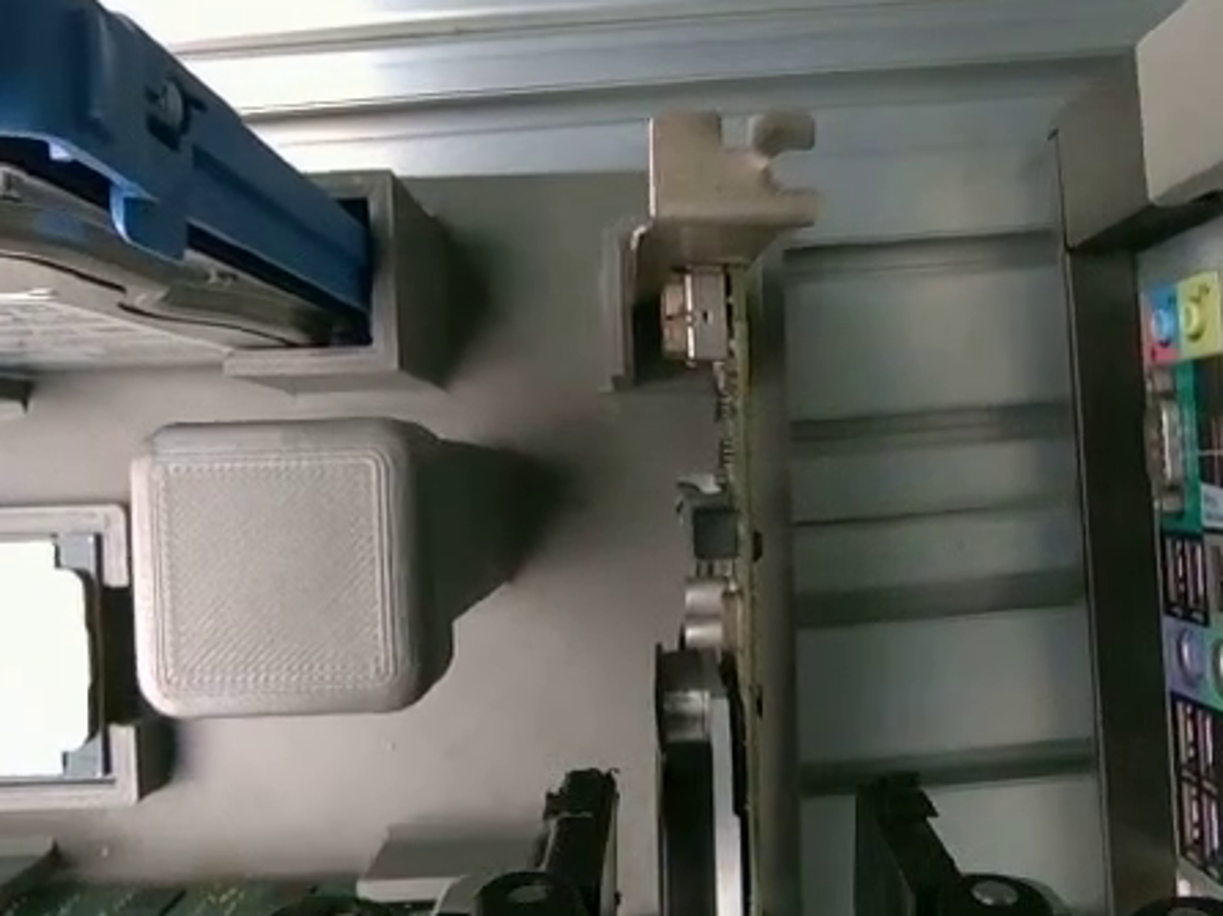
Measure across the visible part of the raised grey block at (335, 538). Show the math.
Real span ≈ 2.8 cm
Edges: (331, 421), (341, 714)
Span in pixels = √((341 − 331)² + (714 − 421)²) = 293 px
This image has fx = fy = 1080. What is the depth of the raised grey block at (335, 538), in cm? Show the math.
Depth = focal length × real span / span in pixels = 1080 × 2.8 / 293 = 10.3 cm
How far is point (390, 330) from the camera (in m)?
0.20
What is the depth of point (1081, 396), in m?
0.23
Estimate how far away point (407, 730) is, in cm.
24.4
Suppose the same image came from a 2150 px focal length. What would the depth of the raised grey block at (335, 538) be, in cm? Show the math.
Depth = focal length × real span / span in pixels = 2150 × 2.8 / 293 = 20.5 cm
